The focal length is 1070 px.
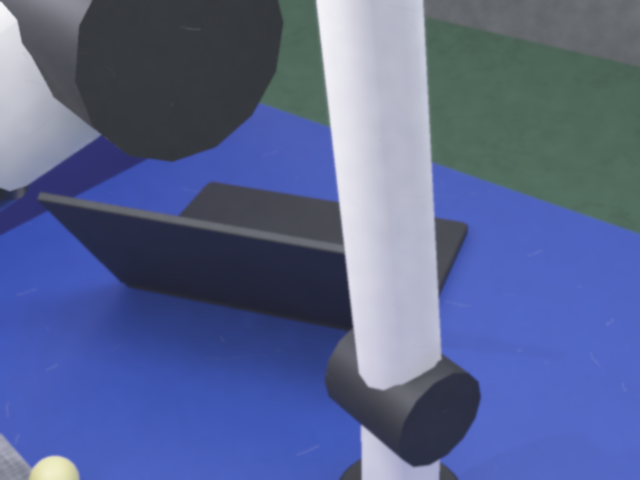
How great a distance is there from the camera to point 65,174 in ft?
4.817

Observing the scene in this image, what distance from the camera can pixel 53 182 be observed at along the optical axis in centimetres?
145.6

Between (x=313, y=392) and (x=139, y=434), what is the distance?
161 millimetres

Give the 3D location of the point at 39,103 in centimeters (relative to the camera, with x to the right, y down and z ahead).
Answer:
(-9.3, -4.5, 35.5)

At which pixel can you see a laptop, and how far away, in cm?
[236, 252], 93.3 cm

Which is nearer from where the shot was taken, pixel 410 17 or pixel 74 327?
pixel 410 17

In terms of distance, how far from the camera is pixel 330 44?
591 mm

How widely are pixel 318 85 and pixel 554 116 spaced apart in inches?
30.18

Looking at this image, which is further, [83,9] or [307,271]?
[307,271]

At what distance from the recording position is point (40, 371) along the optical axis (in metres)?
1.016

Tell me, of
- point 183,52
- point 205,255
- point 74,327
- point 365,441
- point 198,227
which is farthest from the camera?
point 74,327

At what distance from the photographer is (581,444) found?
0.915 m

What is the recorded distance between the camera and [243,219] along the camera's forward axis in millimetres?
1217

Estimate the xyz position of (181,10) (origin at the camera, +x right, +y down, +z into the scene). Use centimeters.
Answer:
(-4.4, -7.2, 33.6)

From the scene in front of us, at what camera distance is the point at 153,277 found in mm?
1075

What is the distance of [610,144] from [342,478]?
243.8 centimetres

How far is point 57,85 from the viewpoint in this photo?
34.2cm

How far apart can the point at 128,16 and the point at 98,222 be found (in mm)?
653
